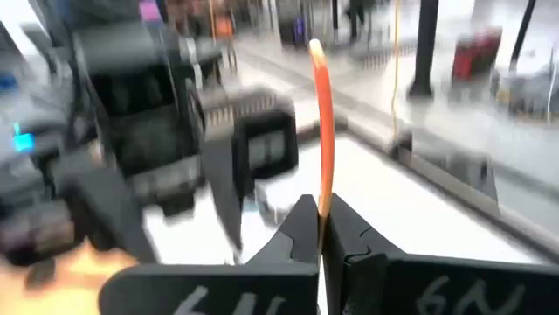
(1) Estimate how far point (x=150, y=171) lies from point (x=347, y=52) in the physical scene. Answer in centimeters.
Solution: Looks like 474.0 centimeters.
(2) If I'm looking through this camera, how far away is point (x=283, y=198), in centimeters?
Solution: Around 53.1 centimeters.
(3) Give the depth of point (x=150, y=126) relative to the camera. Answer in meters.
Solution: Looks like 0.186 meters.
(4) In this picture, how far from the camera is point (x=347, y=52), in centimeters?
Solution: Somewhere near 447.1 centimeters.
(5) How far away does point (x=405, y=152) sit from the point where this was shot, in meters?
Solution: Around 0.575 meters.
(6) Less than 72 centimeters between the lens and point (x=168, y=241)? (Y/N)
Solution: Y
